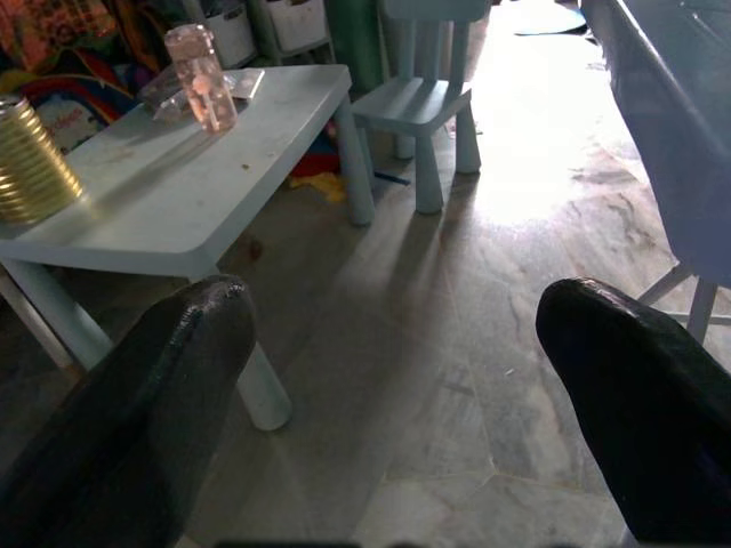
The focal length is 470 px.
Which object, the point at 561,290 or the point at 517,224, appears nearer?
the point at 561,290

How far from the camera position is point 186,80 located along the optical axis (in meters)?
0.87

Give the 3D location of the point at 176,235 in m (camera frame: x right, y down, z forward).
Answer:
(-0.285, -0.056, 0.689)

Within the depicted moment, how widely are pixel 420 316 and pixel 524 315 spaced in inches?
9.16

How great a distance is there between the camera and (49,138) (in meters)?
0.79

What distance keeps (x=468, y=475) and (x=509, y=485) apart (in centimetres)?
7.1

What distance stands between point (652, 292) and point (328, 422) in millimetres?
698

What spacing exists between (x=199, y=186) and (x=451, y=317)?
1.988 feet

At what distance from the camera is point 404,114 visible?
1225mm

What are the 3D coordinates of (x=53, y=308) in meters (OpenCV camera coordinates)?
(-0.609, 0.068, 0.895)

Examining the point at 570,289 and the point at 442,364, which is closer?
the point at 570,289

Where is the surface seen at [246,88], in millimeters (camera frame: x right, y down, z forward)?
(-277, -419, 1052)

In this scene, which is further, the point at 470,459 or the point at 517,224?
the point at 517,224

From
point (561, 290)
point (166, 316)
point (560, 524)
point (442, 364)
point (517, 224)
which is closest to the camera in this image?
point (166, 316)

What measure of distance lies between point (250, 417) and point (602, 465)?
95.2cm

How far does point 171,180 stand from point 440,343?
627mm

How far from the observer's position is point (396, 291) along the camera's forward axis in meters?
1.15

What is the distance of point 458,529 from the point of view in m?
0.77

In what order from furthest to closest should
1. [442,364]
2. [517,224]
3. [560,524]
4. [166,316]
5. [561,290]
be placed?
[517,224] → [442,364] → [560,524] → [561,290] → [166,316]

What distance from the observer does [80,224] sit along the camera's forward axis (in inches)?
29.71

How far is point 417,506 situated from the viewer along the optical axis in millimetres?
799

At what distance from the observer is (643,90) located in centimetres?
25.2

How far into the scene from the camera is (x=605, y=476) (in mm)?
81
